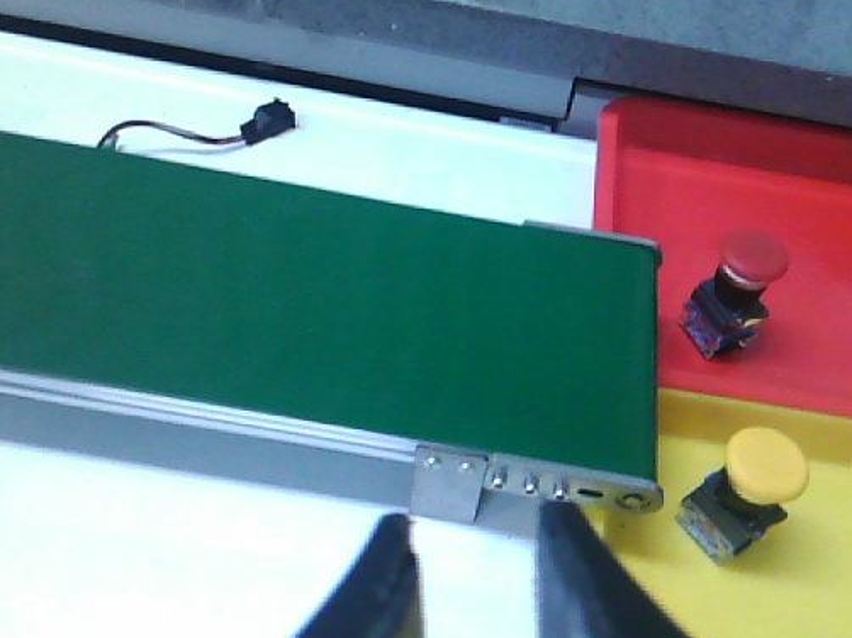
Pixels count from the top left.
Horizontal side of the yellow-capped button at (740, 486) where the fingertips appear: left
The red-capped button at (734, 289) is the target; the vertical direction the yellow-capped button at (740, 486) needs to travel in the image is up.
In image coordinates, the red-capped button at (734, 289) lies on the following side of the gripper: right.
